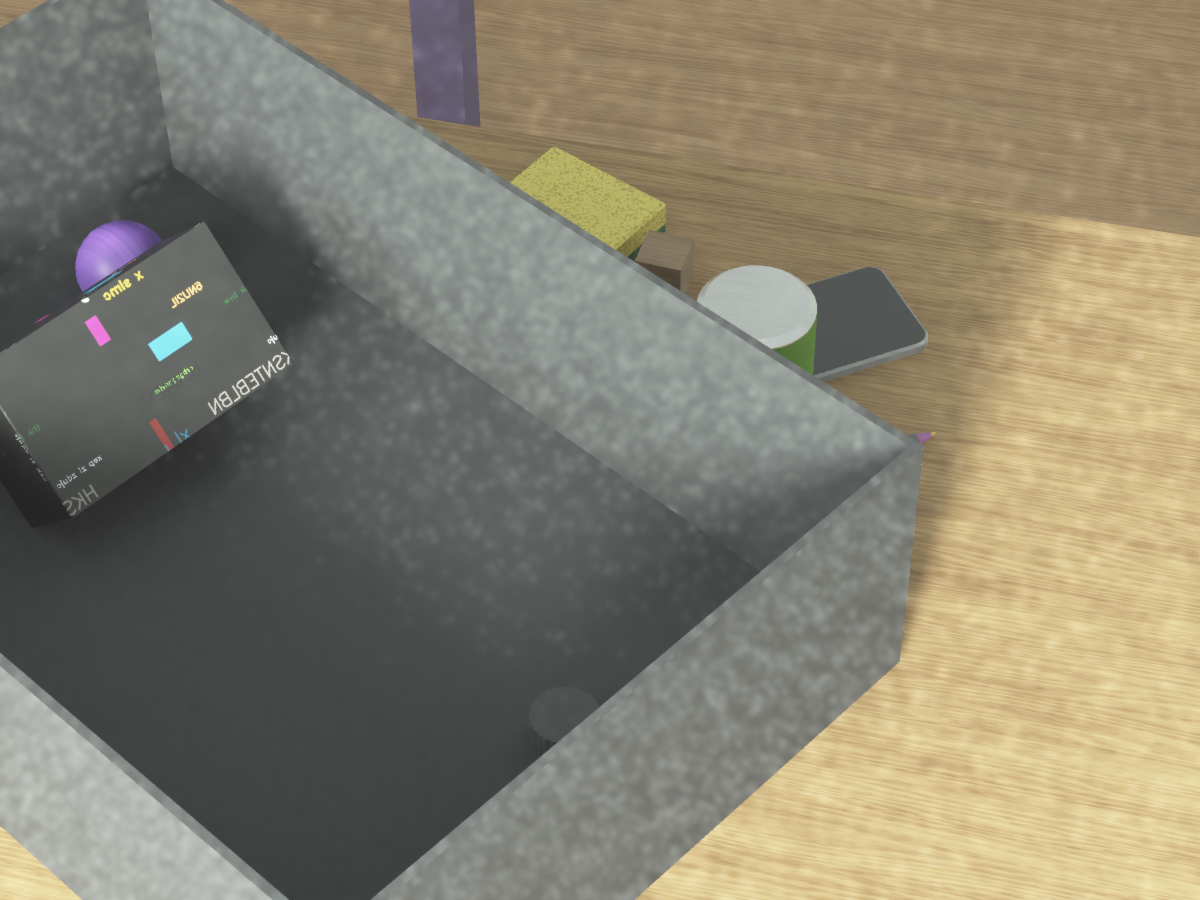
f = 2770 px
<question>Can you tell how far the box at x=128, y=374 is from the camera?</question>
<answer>1.53 m</answer>
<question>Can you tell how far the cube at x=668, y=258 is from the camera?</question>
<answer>1.67 m</answer>
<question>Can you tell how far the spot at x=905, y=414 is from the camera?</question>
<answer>1.62 m</answer>
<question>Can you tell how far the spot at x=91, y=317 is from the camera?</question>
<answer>1.53 m</answer>
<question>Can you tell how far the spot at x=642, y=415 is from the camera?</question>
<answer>1.53 m</answer>
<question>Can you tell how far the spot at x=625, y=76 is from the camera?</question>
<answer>3.27 m</answer>
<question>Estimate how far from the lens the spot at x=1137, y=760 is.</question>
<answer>1.45 m</answer>
